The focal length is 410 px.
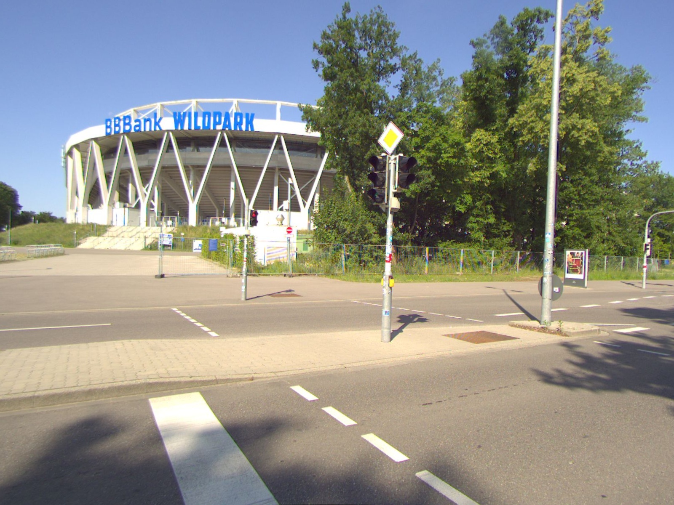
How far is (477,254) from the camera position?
34.3m

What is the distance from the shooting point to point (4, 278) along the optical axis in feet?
53.6

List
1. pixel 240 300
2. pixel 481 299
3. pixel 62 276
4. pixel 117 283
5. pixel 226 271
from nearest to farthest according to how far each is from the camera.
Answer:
1. pixel 240 300
2. pixel 481 299
3. pixel 117 283
4. pixel 62 276
5. pixel 226 271

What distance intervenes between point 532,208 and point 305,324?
1433 inches

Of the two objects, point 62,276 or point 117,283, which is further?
point 62,276

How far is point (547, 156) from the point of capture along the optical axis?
30.3 feet

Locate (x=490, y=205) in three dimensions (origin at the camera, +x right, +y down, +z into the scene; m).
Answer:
(13.27, -3.84, 36.06)

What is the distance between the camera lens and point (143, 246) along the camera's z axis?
58.7 meters

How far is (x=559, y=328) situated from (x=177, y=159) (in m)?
75.1

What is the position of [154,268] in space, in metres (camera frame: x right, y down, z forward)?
(-10.67, 0.88, 24.12)

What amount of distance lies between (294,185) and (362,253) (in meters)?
50.2

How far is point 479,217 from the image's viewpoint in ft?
117

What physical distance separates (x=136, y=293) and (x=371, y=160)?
1048 cm

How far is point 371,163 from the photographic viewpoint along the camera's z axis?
722 centimetres

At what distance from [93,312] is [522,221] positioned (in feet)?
120

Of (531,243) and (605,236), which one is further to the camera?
(605,236)

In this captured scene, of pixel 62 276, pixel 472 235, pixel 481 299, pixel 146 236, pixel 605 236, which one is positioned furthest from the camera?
pixel 146 236

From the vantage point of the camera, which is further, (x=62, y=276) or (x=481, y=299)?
(x=62, y=276)

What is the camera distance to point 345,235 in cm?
2734

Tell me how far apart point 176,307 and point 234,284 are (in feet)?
20.3

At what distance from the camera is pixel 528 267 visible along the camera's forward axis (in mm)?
36187

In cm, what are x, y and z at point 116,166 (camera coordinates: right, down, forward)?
(-4203, -1571, 7866)

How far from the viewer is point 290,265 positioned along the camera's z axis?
25213 millimetres
